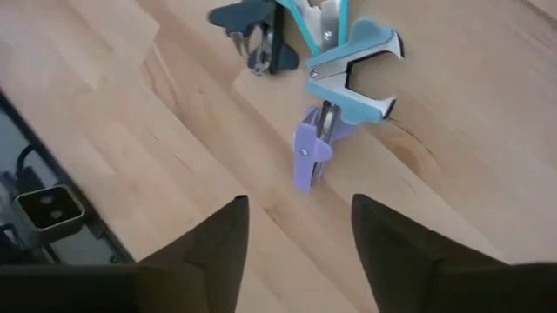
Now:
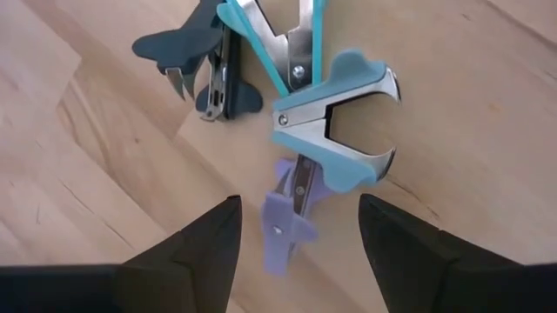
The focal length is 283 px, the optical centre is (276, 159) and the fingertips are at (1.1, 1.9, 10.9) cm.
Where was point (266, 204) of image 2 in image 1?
[297, 134]
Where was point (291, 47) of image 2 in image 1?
[323, 16]
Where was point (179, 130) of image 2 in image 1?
[233, 84]
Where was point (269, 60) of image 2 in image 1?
[305, 27]
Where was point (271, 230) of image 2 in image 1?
[299, 153]
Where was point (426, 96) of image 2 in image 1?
[428, 55]
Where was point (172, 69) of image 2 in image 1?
[235, 33]
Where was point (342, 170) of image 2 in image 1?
[355, 111]
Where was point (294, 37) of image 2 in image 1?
[326, 8]
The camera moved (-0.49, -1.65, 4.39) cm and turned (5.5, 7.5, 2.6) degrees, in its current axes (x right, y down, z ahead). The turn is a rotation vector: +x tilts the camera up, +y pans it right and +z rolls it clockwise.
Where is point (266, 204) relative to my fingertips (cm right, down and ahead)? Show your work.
Same point in image 1: (297, 134)
Lens distortion: small
Corrected for the turn = (297, 134) rotated by (-5.5, -7.5, -2.6) degrees = (259, 161)
Shift in y = 161 − 204 = -43 px
Pixels from centre = 161 − 159 = 2 px
Depth = (focal length × move down − pixels from centre × move ahead) ÷ shift = (283 × (-1.65) − 2 × 4.39) ÷ (-43) = (-466.95 − 8.78) ÷ (-43) = -475.73 ÷ (-43) = 11.1 cm
Right of the camera = (x − centre x) × depth ÷ focal length = (266 − 276) × 11.1 ÷ 283 = -0.4 cm
Down from the camera = (y − centre y) × depth ÷ focal length = (204 − 159) × 11.1 ÷ 283 = 1.8 cm
From the fingertips = (right, down, depth) − fingertips = (-0.4, 1.8, 11.1) − (1.1, 1.9, 10.9) = (-1.5, -0.1, 0.2) cm
Between the fingers? yes
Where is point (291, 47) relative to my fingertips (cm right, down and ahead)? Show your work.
Same point in image 1: (323, 16)
Lens distortion: small
Corrected for the turn = (323, 16) rotated by (-5.5, -7.5, -2.6) degrees = (279, 49)
Shift in x = 279 − 291 = -12 px
Pixels from centre = 279 − 276 = 3 px
Depth = (focal length × move right − pixels from centre × move ahead) ÷ shift = (283 × (-0.49) − 3 × 4.39) ÷ (-12) = (-138.67 − 13.17) ÷ (-12) = -151.84 ÷ (-12) = 12.7 cm
Right of the camera = (x − centre x) × depth ÷ focal length = (291 − 276) × 12.7 ÷ 283 = 0.7 cm
Down from the camera = (y − centre y) × depth ÷ focal length = (47 − 159) × 12.7 ÷ 283 = -5.0 cm
From the fingertips = (right, down, depth) − fingertips = (0.7, -5.0, 12.7) − (1.1, 1.9, 10.9) = (-0.4, -6.9, 1.8) cm
Between the fingers? no
